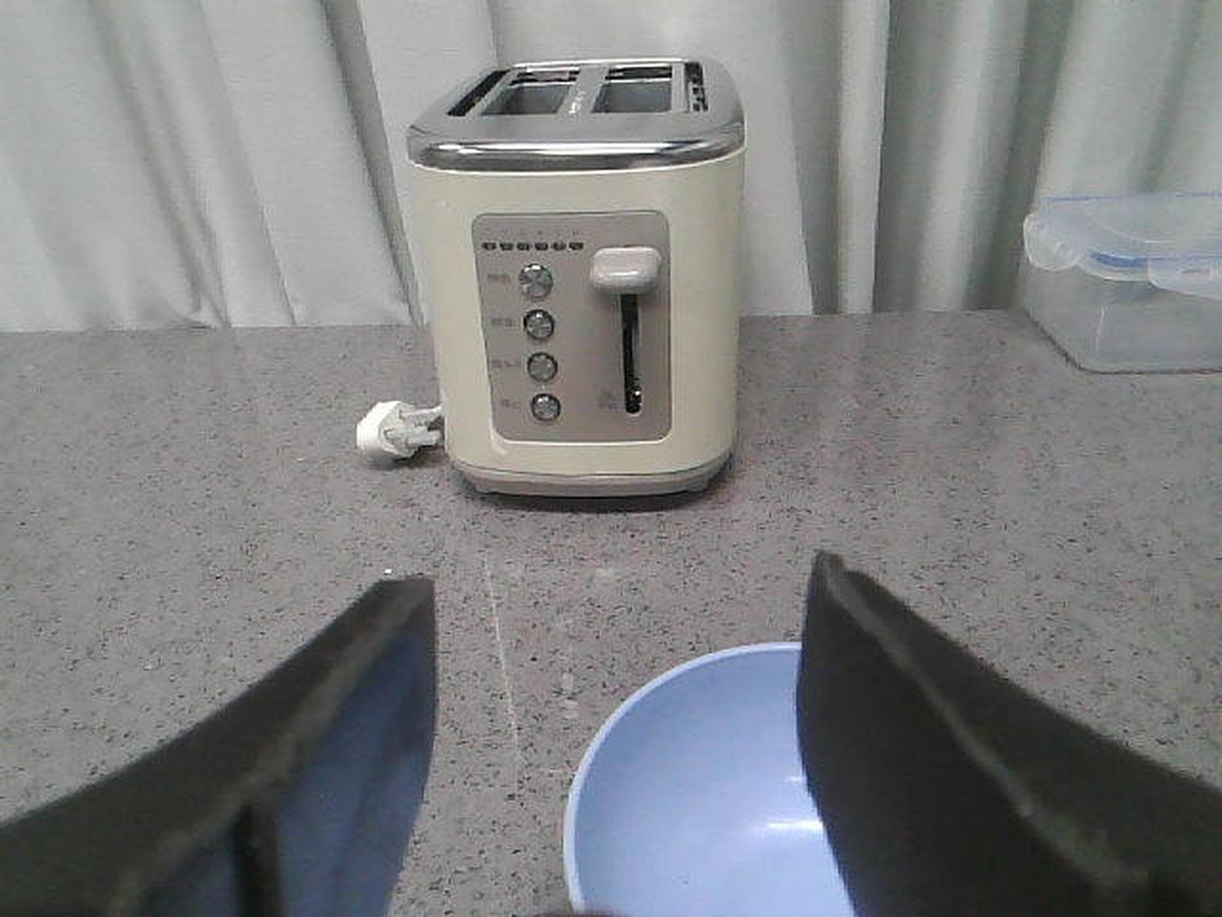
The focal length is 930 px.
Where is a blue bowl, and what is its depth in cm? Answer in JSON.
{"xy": [690, 816], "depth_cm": 29.0}
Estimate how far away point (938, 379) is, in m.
0.580
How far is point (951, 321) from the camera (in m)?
0.658
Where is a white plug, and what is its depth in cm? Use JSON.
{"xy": [392, 430], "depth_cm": 50.0}
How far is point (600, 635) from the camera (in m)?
0.389
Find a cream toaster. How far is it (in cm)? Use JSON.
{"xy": [579, 182], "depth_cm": 38.1}
